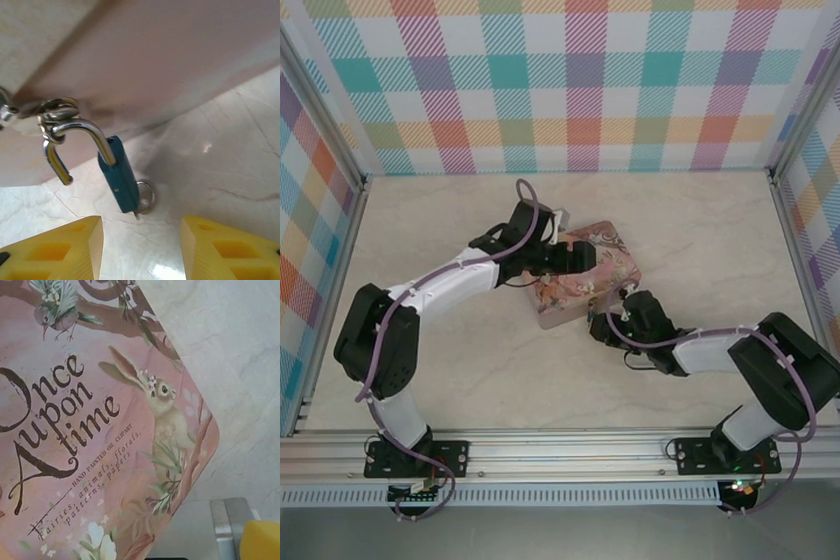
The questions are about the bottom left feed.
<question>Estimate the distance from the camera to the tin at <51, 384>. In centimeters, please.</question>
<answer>14.3</answer>
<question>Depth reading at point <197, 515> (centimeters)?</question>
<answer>32.7</answer>
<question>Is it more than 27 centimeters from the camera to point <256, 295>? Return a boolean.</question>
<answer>True</answer>
